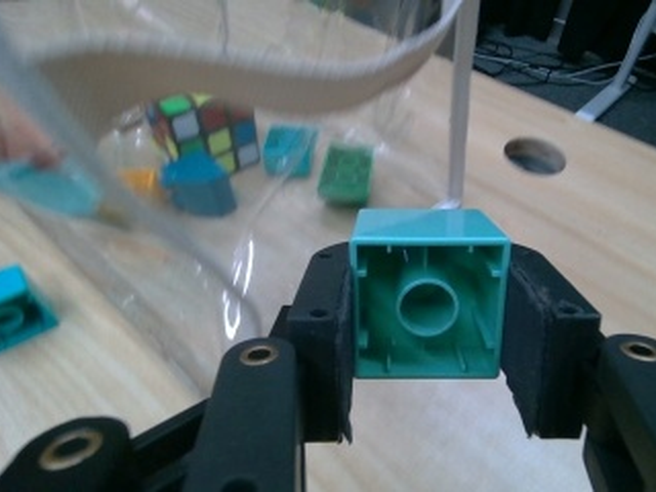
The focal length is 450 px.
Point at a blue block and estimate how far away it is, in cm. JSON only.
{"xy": [290, 146], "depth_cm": 31.7}
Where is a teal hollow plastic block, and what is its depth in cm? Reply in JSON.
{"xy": [3, 312], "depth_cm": 20.6}
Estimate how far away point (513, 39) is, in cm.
199.2
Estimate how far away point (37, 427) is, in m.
0.195
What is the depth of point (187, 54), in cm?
10.2
